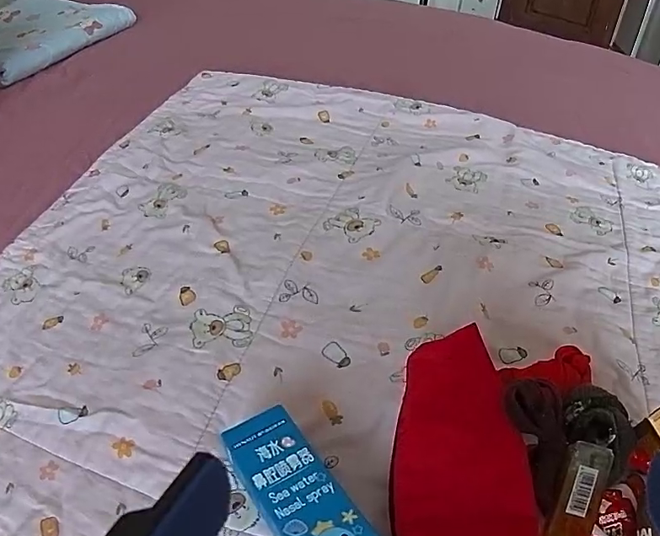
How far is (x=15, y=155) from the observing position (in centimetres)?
70.7

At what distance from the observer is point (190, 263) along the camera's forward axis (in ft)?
1.661

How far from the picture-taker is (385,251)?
525mm

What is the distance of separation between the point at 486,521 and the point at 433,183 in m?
0.442

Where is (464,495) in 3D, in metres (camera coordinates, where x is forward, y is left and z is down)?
(0.283, -0.077, 0.137)

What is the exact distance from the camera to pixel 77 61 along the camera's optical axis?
40.47 inches

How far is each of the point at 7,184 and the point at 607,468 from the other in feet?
2.589

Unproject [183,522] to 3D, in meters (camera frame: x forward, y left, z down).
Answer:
(0.090, 0.031, 0.048)

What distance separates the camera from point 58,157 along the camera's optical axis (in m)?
0.695

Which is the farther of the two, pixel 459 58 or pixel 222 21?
pixel 222 21

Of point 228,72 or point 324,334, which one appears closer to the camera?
point 324,334

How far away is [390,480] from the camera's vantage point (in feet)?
1.034

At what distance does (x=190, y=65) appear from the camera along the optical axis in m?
0.949

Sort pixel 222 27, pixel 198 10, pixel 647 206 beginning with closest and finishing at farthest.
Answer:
pixel 647 206, pixel 222 27, pixel 198 10

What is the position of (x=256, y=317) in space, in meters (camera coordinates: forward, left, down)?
(0.455, 0.065, 0.042)

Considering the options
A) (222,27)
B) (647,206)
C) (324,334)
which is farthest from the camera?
(222,27)

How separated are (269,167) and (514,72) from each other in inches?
26.27

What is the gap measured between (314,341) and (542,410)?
202 mm

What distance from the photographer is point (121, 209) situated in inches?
22.94

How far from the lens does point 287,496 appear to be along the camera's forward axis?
28.1cm

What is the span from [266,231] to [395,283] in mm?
152

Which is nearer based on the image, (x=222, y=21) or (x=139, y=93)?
(x=139, y=93)

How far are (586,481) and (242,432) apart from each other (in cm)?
21.8
